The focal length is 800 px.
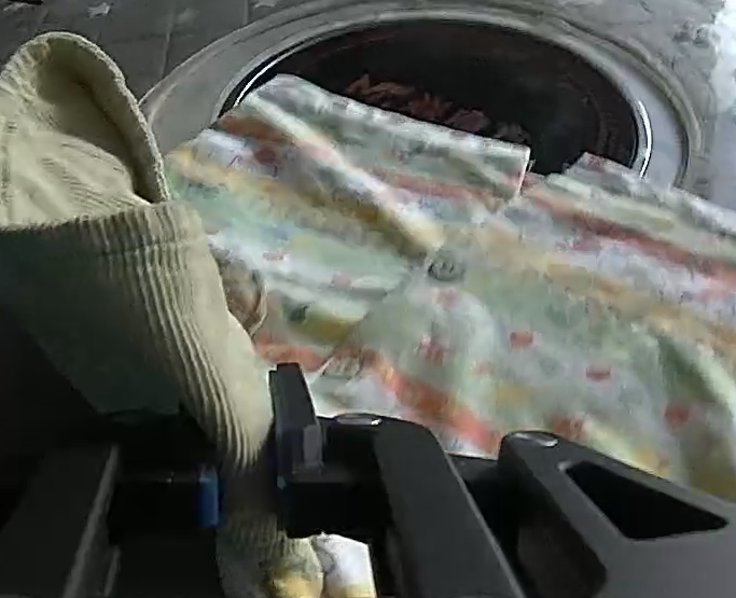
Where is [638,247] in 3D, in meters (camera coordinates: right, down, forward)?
(0.120, -0.020, 0.340)

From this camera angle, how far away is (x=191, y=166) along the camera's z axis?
0.389 meters

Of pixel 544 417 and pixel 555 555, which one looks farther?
pixel 544 417

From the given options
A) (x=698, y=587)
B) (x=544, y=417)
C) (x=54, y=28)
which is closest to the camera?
(x=698, y=587)

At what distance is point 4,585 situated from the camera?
0.060 metres

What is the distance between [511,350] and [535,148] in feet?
0.481

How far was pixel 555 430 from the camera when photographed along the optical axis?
272 mm

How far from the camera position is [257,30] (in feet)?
1.667

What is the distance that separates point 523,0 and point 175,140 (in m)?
0.270

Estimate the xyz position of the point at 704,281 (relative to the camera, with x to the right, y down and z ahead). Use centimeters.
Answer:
(14.3, -0.4, 31.9)

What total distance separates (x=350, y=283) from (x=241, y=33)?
10.11 inches

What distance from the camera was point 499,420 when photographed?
0.275 metres

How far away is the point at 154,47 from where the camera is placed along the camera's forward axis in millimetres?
497

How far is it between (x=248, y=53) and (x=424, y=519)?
45.5cm

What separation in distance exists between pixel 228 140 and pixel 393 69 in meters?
0.121

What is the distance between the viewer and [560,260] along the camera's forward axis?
335mm

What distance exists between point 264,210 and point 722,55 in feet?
1.044

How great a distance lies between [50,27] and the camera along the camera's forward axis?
52.9cm

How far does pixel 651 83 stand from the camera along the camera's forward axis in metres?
0.446

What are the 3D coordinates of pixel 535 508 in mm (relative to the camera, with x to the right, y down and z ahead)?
(18, 22, 82)

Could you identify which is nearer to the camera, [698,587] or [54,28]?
[698,587]

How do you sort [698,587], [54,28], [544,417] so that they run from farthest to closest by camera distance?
[54,28]
[544,417]
[698,587]
